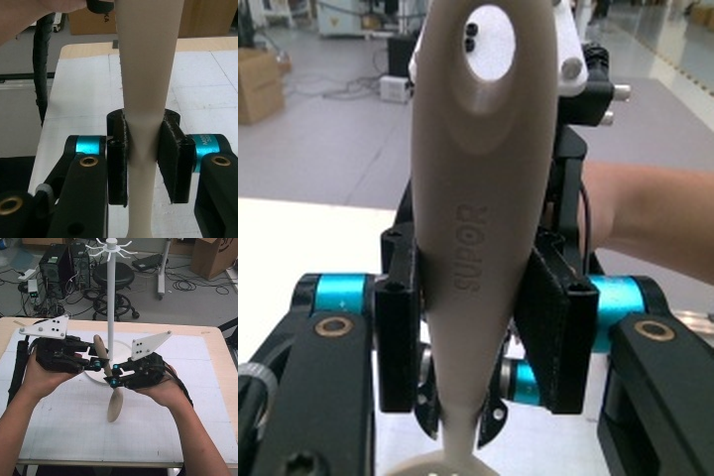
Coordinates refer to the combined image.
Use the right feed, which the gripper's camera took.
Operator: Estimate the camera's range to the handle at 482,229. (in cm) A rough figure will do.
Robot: About 8 cm
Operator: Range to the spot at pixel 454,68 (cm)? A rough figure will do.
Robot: About 7 cm
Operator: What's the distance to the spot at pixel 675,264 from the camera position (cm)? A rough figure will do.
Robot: About 31 cm
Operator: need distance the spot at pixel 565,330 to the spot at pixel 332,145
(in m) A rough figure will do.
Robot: About 2.50 m
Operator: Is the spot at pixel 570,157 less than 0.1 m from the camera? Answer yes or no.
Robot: No
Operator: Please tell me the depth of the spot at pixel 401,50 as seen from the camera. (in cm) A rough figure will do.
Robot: About 306 cm
